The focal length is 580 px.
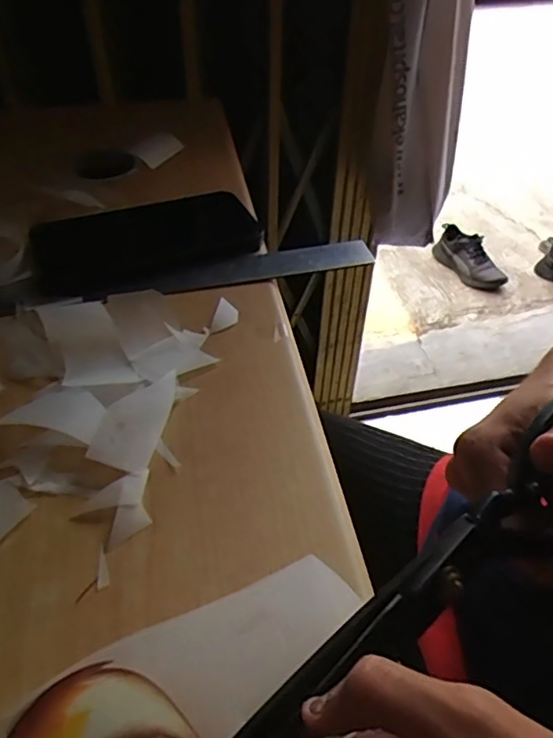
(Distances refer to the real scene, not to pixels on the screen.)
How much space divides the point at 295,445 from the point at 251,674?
0.12 metres

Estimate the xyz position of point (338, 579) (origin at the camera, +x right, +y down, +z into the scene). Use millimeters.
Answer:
(26, 87, 239)

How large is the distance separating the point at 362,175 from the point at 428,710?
2.663 feet

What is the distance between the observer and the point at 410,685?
171 millimetres

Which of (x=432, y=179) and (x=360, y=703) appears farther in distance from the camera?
(x=432, y=179)

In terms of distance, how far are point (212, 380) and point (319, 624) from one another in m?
0.15

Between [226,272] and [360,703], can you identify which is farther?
[226,272]

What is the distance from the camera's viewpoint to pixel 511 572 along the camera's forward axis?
263 millimetres

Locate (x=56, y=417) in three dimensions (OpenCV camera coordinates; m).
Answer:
(-0.109, 0.024, 0.287)

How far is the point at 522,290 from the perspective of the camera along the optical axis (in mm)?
1704

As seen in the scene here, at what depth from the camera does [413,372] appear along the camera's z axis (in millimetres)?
1404

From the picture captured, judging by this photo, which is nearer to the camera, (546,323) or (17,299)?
(17,299)

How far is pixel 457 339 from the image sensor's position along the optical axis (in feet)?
4.92

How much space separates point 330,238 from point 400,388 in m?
0.53

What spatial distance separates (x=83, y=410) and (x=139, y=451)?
36 millimetres

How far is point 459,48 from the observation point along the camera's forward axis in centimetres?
68.7

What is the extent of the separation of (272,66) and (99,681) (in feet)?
2.56

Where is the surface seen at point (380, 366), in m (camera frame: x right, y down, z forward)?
(0.253, -0.007, 1.411)

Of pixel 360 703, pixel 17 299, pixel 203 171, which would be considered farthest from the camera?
pixel 203 171

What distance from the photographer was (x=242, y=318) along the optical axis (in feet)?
1.19

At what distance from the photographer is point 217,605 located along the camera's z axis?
0.23 m

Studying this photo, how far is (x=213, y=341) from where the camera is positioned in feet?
1.14

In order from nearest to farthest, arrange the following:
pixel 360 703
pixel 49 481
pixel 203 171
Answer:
pixel 360 703
pixel 49 481
pixel 203 171
